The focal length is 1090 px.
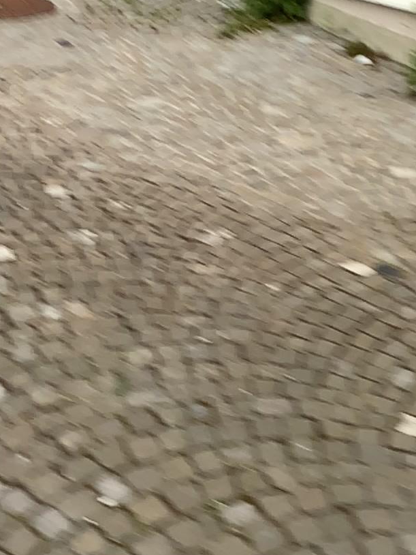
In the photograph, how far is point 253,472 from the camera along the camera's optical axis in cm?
244

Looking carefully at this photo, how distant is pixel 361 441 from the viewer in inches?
102

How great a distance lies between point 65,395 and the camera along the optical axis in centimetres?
262

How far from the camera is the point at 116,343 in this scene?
2838mm

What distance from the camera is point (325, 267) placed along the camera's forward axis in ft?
10.9

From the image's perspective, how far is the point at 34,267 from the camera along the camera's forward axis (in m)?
3.15

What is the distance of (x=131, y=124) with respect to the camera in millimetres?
4219

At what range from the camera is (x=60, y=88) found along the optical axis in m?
4.51

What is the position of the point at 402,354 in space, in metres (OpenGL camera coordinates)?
(0.51, -0.20, -2.93)

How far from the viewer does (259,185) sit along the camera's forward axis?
3.81 metres
